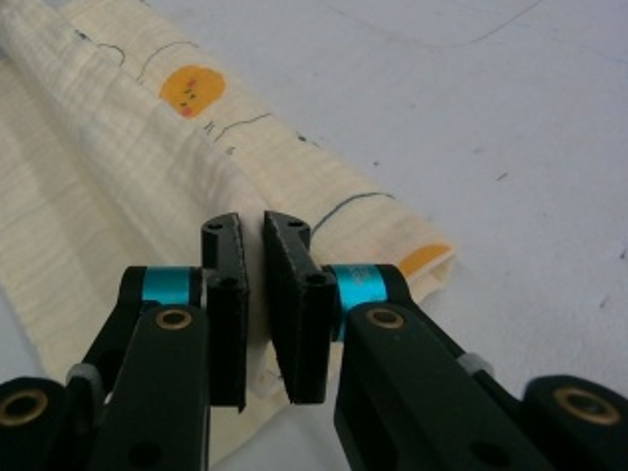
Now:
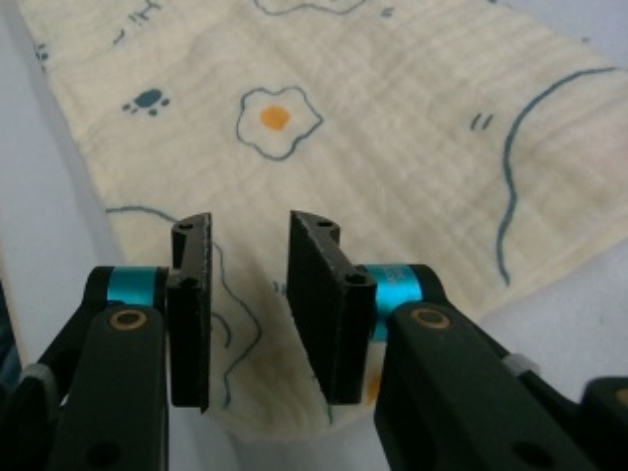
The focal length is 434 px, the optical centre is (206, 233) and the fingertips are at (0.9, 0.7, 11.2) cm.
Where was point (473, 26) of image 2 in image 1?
[287, 160]
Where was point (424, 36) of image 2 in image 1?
[254, 169]
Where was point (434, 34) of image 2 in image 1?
[261, 167]
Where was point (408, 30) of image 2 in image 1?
[244, 165]
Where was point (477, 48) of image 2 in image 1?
[290, 177]
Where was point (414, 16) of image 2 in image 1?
[248, 153]
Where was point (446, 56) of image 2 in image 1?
[268, 184]
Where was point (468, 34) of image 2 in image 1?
[283, 167]
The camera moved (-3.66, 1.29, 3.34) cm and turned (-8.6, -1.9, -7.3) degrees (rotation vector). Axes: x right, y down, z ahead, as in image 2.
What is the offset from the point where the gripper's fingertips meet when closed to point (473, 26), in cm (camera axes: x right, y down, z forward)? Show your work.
Match in image 1: (287, 160)
Lens distortion: small
Without the rotation = (287, 160) rotated by (8.6, 1.9, 7.3) degrees = (318, 103)
Parallax in x = 318 - 473 = -155 px
Pixels from centre = 318 - 206 = 112 px
Depth = (focal length × move right - pixels from centre × move ahead) / parallax = (434 × (-3.66) - 112 × 3.34) / (-155) = (-1588.44 - 374.08) / (-155) = -1962.52 / (-155) = 12.7 cm
Right of the camera ≈ 8.0 cm
Down from the camera ≈ -6.1 cm
From the fingertips = (right, down, depth) - fingertips = (8.0, -6.1, 12.7) - (0.9, 0.7, 11.2) = (7.1, -6.8, 1.5) cm
Is that point where the fingertips would close? no
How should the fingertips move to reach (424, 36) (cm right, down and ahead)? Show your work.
Match in image 1: (254, 169)
Lens distortion: small
Without the rotation = (254, 169) rotated by (8.6, 1.9, 7.3) degrees = (283, 108)
Parallax in x = 283 - 424 = -141 px
Pixels from centre = 283 - 206 = 77 px
Depth = (focal length × move right - pixels from centre × move ahead) / parallax = (434 × (-3.66) - 77 × 3.34) / (-141) = (-1588.44 - 257.18) / (-141) = -1845.62 / (-141) = 13.1 cm
Right of the camera = (x - centre x) × depth / focal length = (424 - 206) × 13.1 / 434 = 6.6 cm
Down from the camera = (y - centre y) × depth / focal length = (36 - 233) × 13.1 / 434 = -5.9 cm
From the fingertips = (right, down, depth) - fingertips = (6.6, -5.9, 13.1) - (0.9, 0.7, 11.2) = (5.7, -6.6, 1.9) cm
Is that point where the fingertips would close? no
